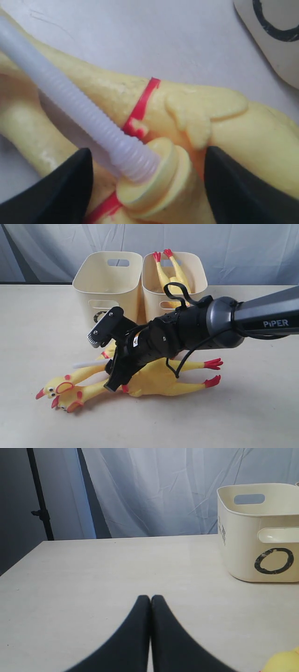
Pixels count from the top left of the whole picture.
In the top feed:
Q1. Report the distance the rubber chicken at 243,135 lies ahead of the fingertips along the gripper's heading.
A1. I'd say 0.9 cm.

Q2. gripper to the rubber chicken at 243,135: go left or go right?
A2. My answer: right.

